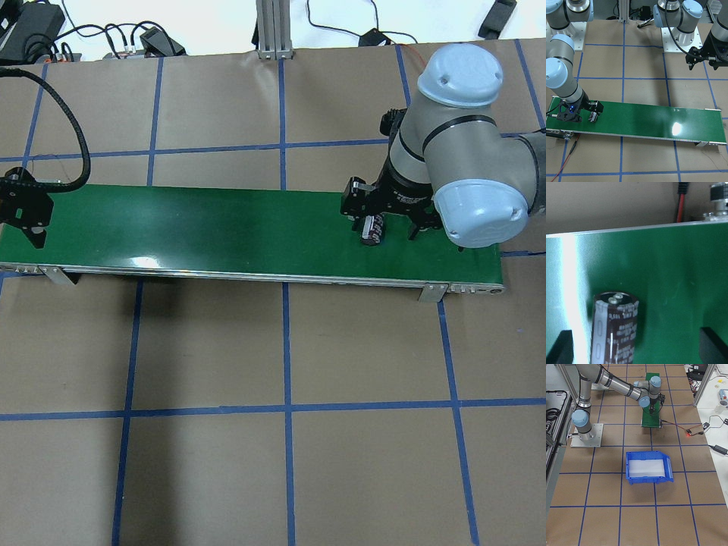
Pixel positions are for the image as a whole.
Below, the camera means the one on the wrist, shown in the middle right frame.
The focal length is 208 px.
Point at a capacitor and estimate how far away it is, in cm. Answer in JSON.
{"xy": [615, 328], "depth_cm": 13.7}
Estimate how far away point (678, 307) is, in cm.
15.3
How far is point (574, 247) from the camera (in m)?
0.155
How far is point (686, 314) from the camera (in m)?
0.153
